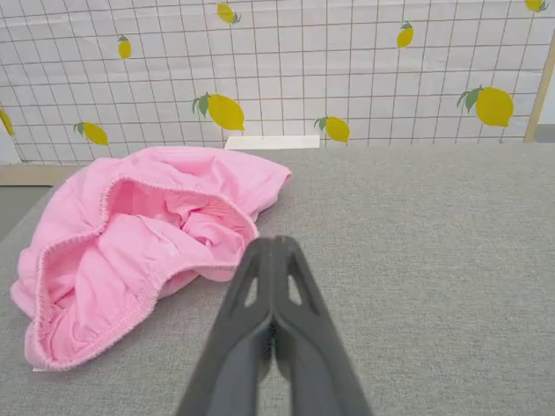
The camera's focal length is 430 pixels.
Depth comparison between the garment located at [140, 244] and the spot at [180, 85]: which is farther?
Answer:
the spot at [180, 85]
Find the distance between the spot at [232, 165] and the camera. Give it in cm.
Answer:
35.7 cm
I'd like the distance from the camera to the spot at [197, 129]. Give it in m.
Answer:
1.011 m
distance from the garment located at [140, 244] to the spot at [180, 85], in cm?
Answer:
73.3 cm
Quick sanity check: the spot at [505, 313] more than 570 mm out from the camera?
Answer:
nope
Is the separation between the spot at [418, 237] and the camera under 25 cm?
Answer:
nope
